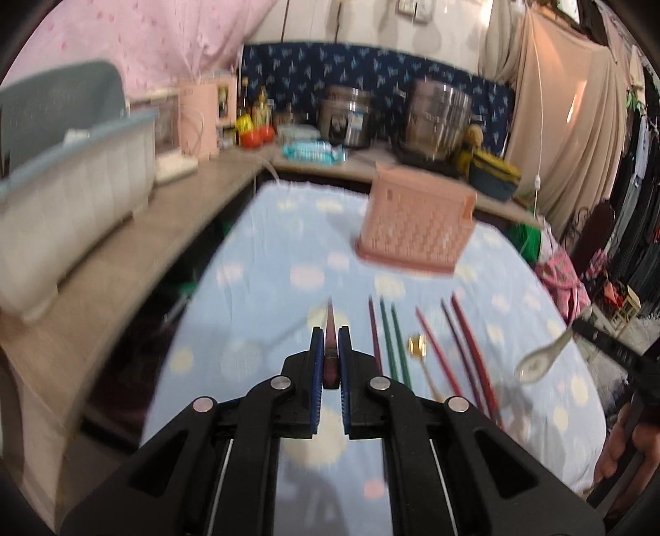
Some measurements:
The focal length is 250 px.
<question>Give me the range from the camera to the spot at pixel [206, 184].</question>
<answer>~47.9 centimeters.</answer>
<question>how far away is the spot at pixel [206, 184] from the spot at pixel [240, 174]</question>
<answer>~9.3 centimeters.</answer>
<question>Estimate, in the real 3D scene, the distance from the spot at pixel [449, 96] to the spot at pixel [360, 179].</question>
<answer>~50.6 centimeters.</answer>
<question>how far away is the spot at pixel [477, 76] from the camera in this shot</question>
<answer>~86.7 centimeters.</answer>
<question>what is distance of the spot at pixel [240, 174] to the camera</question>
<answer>~54.3 centimeters.</answer>
